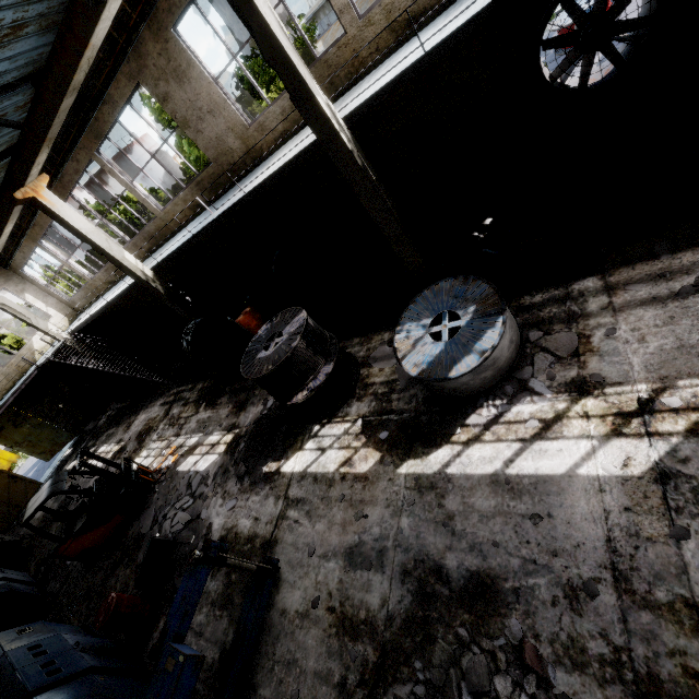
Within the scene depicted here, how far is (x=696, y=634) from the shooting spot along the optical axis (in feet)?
10.6

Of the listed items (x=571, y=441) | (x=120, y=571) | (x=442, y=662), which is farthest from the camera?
(x=120, y=571)

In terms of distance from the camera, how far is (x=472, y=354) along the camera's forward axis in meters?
5.54

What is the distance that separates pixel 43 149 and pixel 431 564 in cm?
1285

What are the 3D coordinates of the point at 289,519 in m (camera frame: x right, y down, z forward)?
(-1.20, 3.41, 7.03)

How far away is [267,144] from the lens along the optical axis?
10.6 metres

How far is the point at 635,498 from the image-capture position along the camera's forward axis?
4.06m

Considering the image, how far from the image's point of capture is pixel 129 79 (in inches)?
393

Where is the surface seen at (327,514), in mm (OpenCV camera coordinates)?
(-419, 3098, 6543)

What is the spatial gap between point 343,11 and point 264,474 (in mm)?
10666

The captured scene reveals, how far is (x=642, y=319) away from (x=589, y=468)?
8.07 ft

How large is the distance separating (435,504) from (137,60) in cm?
1319

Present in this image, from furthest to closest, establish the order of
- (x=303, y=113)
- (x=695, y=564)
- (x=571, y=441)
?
1. (x=303, y=113)
2. (x=571, y=441)
3. (x=695, y=564)

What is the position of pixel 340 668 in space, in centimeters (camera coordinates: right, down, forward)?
(-13, 444, 486)

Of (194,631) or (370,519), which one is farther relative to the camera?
(194,631)

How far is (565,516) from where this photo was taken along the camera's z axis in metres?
4.36

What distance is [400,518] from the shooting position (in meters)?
5.64

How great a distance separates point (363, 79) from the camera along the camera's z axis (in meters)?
8.66

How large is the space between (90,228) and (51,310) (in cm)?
1359

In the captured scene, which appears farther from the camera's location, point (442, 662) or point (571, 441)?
point (571, 441)

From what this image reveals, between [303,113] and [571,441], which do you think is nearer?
[571,441]

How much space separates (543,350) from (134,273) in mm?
12649

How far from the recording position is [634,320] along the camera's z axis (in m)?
5.29
